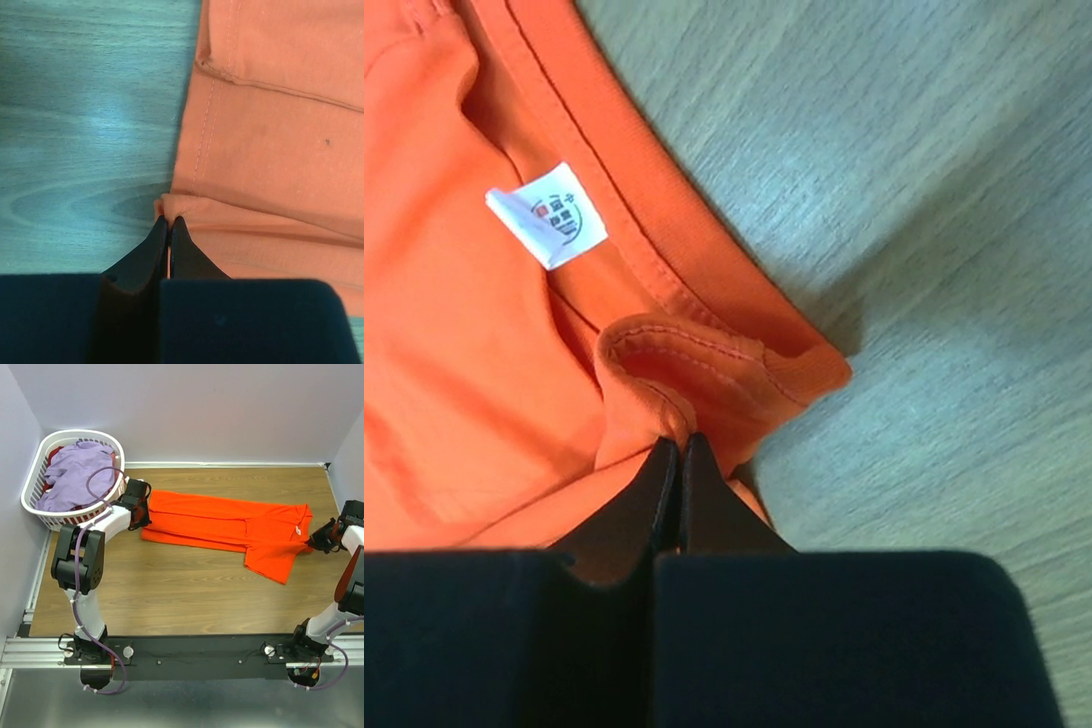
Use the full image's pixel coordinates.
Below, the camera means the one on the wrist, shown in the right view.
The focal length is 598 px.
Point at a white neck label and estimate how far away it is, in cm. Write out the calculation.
Position in the image: (546, 214)
Endpoints: (527, 184), (574, 259)
Apparent size = sqrt((574 - 527)**2 + (259 - 184)**2) = 89 px
Real size ~ 2.5 cm
Depth = focal length * real size / apparent size = 598 * 2.5 / 89 = 16.8 cm
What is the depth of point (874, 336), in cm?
15.8
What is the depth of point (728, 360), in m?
0.15
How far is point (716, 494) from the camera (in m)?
0.10
